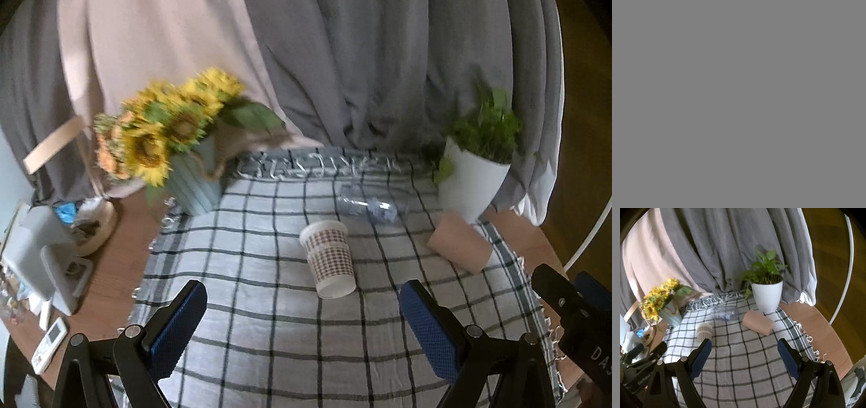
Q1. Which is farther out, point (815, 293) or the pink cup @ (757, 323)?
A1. Point (815, 293).

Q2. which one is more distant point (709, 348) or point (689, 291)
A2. Point (689, 291).

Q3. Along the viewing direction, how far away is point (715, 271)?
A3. 462 mm.

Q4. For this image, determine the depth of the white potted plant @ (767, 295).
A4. 370 mm.

